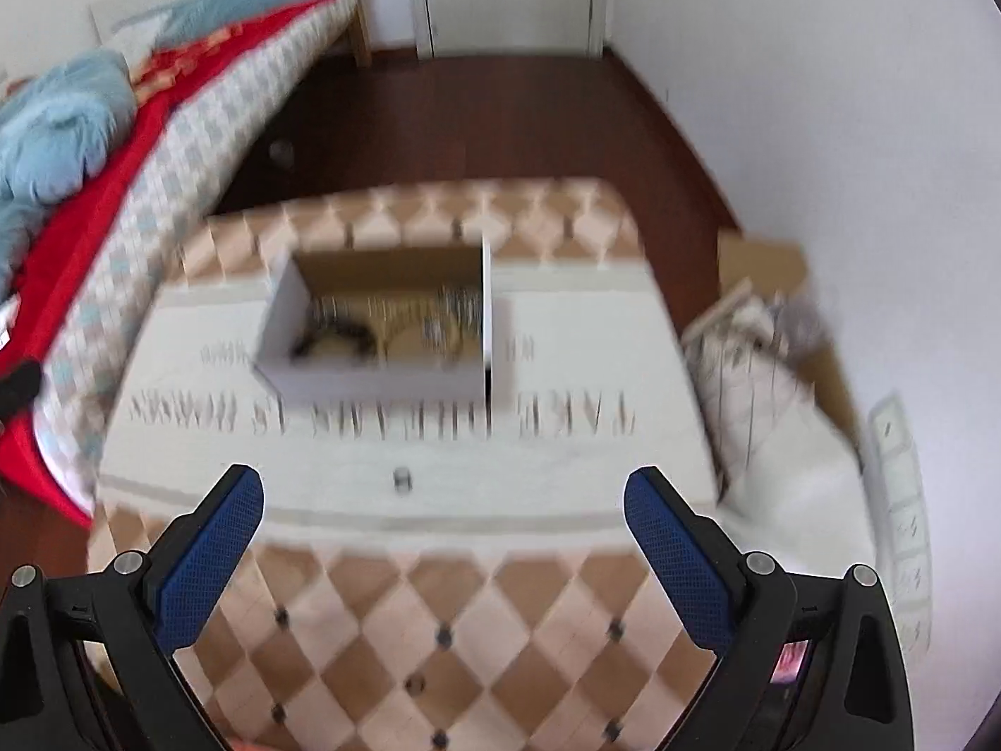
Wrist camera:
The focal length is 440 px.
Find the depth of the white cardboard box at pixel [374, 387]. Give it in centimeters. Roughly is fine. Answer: It's about 32 cm away.
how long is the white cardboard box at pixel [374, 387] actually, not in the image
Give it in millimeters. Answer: 195 mm or so.
